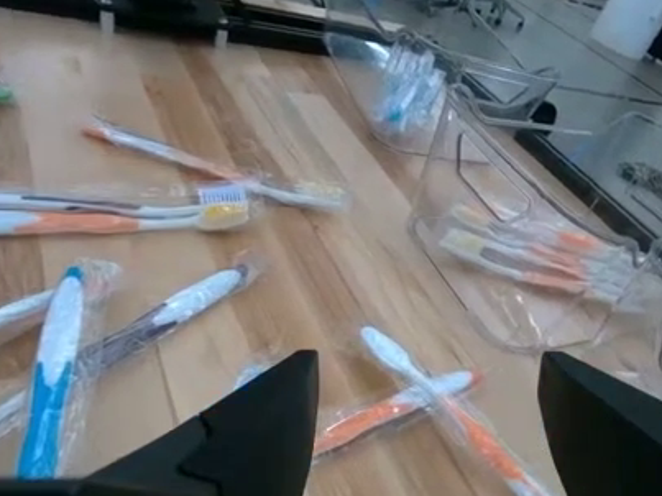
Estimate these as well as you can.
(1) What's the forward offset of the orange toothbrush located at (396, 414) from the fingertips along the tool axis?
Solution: 13.8 centimetres
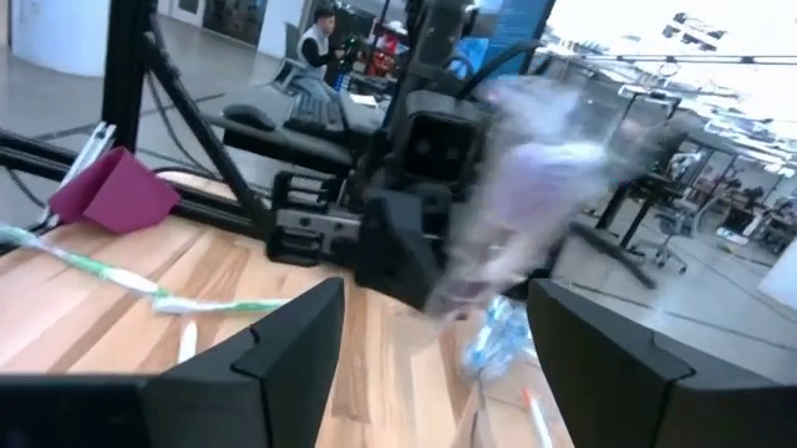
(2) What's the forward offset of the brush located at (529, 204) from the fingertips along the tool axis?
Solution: 0.7 centimetres
